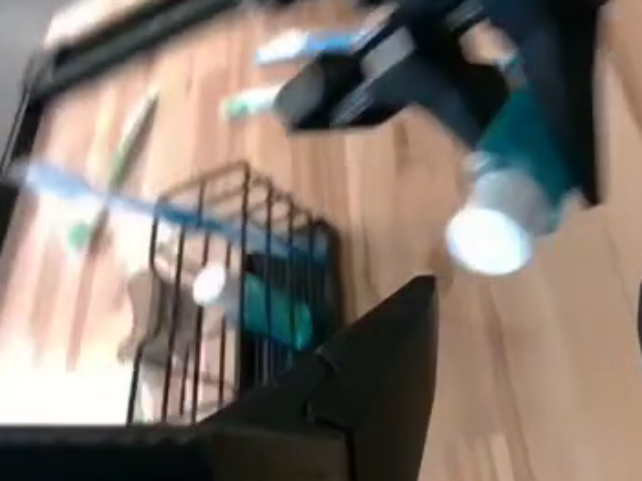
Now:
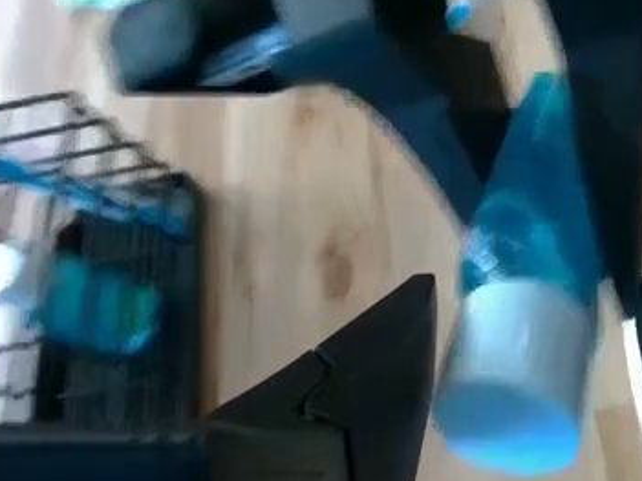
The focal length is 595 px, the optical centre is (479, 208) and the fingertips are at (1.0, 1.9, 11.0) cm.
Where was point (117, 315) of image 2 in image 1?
[287, 320]
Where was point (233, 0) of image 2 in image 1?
[340, 70]
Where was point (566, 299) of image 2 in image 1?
[533, 180]
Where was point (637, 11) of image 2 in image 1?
[542, 18]
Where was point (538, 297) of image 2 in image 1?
[514, 176]
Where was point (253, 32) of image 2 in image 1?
[356, 84]
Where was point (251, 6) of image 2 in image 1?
[351, 70]
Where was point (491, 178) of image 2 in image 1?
[487, 127]
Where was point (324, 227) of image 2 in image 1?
[427, 243]
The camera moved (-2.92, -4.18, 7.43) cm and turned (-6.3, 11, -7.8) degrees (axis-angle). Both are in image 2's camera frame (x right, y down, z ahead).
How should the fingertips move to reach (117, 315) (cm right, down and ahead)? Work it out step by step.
Same point in image 1: (287, 320)
Lens distortion: small
Without the rotation = (287, 320) rotated by (6.3, -11, 7.8) degrees = (144, 223)
Disparity in y = 223 - 315 = -92 px
Pixels from centre = 223 - 208 = 15 px
Depth = (focal length * move down - pixels from centre * move ahead) / disparity = (595 * (-4.18) - 15 * 7.43) / (-92) = (-2487.1 - 111.45) / (-92) = -2598.55 / (-92) = 28.2 cm
Right of the camera ≈ -17.3 cm
Down from the camera ≈ 5.1 cm
Offset = (right, down, depth) - fingertips = (-17.3, 5.1, 28.2) - (1.0, 1.9, 11.0) = (-18.3, 3.2, 17.2) cm
Between the fingers? no
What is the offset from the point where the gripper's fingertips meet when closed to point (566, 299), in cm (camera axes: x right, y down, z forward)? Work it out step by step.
Same point in image 1: (533, 180)
Lens distortion: small
Without the rotation = (533, 180) rotated by (6.3, -11, 7.8) degrees = (426, 114)
Disparity in y = 114 - 299 = -185 px
Pixels from centre = 114 - 208 = -94 px
Depth = (focal length * move down - pixels from centre * move ahead) / disparity = (595 * (-4.18) - (-94) * 7.43) / (-185) = (-2487.1 - (-698.42)) / (-185) = -1788.68 / (-185) = 9.7 cm
Right of the camera = (x - centre x) * depth / focal length = (566 - 479) * 9.7 / 595 = 1.4 cm
Down from the camera = (y - centre y) * depth / focal length = (299 - 208) * 9.7 / 595 = 1.5 cm
Offset = (right, down, depth) - fingertips = (1.4, 1.5, 9.7) - (1.0, 1.9, 11.0) = (0.4, -0.4, -1.3) cm
Between the fingers? yes
